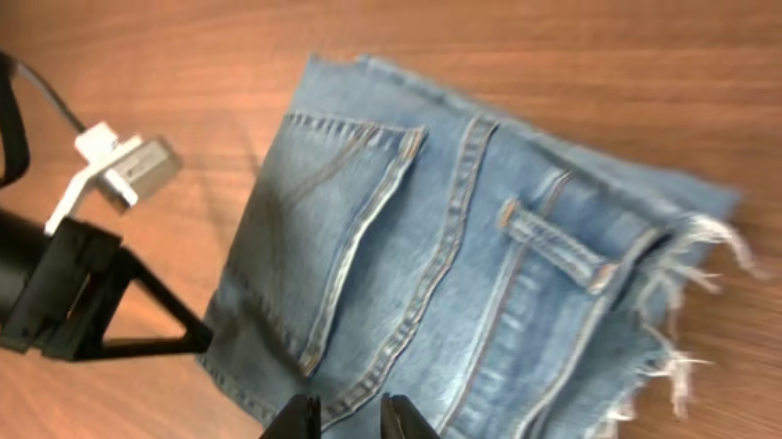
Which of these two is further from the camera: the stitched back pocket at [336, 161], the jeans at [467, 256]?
the stitched back pocket
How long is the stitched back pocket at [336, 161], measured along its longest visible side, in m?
0.142m
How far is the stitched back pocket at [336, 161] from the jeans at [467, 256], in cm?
10.8cm
